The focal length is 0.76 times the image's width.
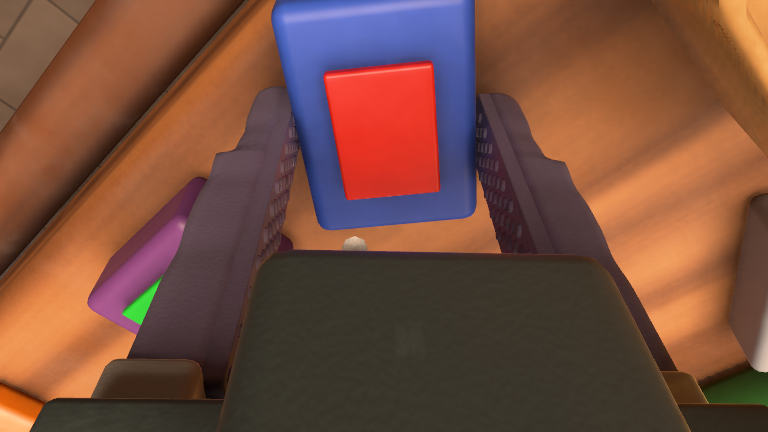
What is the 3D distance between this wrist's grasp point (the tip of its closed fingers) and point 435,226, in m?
0.052

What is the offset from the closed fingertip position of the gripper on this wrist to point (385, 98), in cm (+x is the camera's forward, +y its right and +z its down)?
(-3.0, 0.0, 0.1)

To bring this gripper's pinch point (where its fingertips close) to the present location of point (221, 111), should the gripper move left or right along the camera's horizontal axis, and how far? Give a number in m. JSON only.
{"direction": "left", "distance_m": 0.050}

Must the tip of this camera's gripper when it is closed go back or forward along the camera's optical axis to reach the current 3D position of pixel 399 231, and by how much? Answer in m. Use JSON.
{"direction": "forward", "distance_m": 0.039}

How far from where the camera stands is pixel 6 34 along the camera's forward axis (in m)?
0.918

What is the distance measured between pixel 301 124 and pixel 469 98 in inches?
1.64

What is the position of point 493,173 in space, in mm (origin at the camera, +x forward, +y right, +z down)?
(140, 26, -10)

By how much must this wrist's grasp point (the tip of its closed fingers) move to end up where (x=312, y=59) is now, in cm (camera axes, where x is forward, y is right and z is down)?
(-3.2, -1.7, -0.8)

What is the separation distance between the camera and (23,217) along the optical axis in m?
0.285

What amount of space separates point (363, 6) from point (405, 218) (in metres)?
0.060

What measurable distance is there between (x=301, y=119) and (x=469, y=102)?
0.041 meters

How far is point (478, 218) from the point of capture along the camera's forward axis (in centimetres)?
20.1

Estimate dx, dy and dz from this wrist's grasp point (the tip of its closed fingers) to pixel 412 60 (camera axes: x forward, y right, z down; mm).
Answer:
(-31, 6, -8)

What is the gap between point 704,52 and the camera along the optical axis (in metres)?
0.116

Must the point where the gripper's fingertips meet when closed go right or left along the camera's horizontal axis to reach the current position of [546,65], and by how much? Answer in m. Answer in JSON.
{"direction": "right", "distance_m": 0.045}

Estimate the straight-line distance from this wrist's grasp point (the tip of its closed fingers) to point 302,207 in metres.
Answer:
0.051

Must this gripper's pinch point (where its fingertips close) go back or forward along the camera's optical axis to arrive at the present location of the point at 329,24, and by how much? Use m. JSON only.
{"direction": "back", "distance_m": 0.037}

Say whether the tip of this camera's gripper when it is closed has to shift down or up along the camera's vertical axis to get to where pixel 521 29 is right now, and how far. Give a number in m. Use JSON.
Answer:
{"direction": "up", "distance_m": 0.023}

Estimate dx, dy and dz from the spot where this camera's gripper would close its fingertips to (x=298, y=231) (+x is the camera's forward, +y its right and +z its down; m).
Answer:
(0.040, -0.031, 0.033)

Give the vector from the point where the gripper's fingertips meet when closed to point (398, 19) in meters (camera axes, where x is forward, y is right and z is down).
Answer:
(-0.037, 0.002, -0.015)
